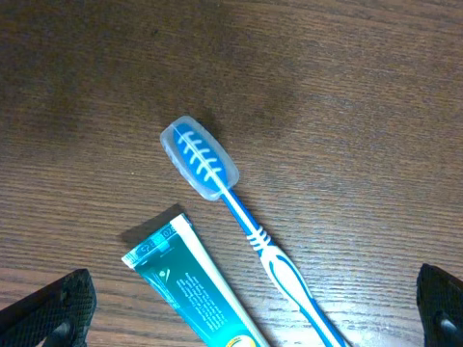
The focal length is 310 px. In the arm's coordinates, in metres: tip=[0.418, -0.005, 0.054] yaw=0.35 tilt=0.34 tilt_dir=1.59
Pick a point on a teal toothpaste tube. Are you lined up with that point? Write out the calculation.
Teal toothpaste tube: pixel (171, 260)
Going straight down, the gripper lands at: (230, 229)
Gap right in the image ≈ -0.029 m
Gap up in the image ≈ -0.012 m
Image right, in the arm's axes = (cos(yaw), sin(yaw)) = (cos(0.35), sin(0.35)) = (0.939, 0.343)
Image up, in the arm's axes = (-sin(yaw), cos(yaw)) = (-0.343, 0.939)
Move = gap right · image right + gap up · image up = -0.029 · (0.939, 0.343) + (-0.012) · (-0.343, 0.939) = (-0.023, -0.021) m
Target = tip + move = (0.418, -0.005) + (-0.023, -0.021) = (0.395, -0.026) m
Length of the move = √((-0.023)² + (-0.021)²) = 0.031 m
Lined up (within 0.02 m)? 0.031 ≥ 0.02, so no
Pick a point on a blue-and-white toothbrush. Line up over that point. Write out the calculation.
Blue-and-white toothbrush: pixel (199, 155)
Going straight down, the gripper lands at: (230, 229)
Gap right in the image ≈ -0.015 m
Gap up in the image ≈ 0.037 m
Image right, in the arm's axes = (cos(yaw), sin(yaw)) = (cos(0.35), sin(0.35)) = (0.939, 0.343)
Image up, in the arm's axes = (-sin(yaw), cos(yaw)) = (-0.343, 0.939)
Move = gap right · image right + gap up · image up = -0.015 · (0.939, 0.343) + 0.037 · (-0.343, 0.939) = (-0.027, 0.030) m
Target = tip + move = (0.418, -0.005) + (-0.027, 0.030) = (0.391, 0.025) m
Length of the move = √((-0.027)² + 0.030²) = 0.040 m
Lined up before the move (within 0.02 m)? 0.040 ≥ 0.02, so no
